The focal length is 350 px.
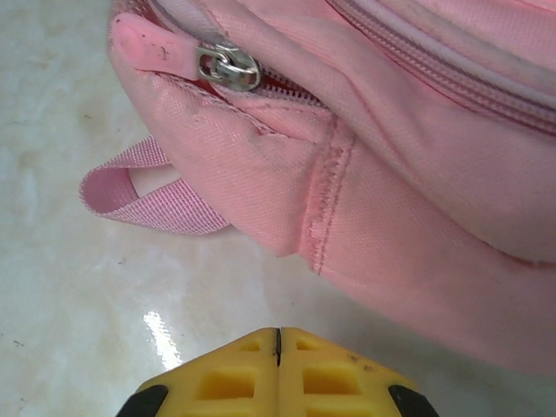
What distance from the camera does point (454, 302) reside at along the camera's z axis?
0.08 meters

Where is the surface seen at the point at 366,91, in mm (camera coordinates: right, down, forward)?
(19, -25, 75)

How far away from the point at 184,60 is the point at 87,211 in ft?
0.33

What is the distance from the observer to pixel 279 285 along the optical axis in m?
0.13

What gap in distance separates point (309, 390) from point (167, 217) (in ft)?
0.27

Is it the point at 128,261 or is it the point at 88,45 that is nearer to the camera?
the point at 128,261

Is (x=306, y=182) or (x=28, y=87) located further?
(x=28, y=87)

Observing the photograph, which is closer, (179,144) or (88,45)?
(179,144)

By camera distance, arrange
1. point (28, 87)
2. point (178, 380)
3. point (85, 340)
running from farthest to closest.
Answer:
point (28, 87) > point (85, 340) > point (178, 380)

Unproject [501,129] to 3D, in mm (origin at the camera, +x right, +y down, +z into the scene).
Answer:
(48, -17, 76)

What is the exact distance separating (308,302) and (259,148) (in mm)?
64

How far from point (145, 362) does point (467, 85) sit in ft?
0.43

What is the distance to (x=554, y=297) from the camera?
0.237 feet

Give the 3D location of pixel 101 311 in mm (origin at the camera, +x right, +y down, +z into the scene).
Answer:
(-69, 40, 136)

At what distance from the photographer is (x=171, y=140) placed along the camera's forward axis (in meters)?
0.10

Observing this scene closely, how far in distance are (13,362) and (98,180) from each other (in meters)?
0.08

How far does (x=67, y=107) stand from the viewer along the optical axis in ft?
0.59

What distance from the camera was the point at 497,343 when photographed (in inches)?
3.13

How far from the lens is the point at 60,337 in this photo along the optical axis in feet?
0.44

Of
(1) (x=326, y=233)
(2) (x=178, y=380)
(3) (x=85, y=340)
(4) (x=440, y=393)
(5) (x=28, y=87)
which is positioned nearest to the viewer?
(2) (x=178, y=380)

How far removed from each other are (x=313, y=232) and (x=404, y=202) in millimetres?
23

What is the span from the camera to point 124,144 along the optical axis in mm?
166

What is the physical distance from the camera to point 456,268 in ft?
0.26
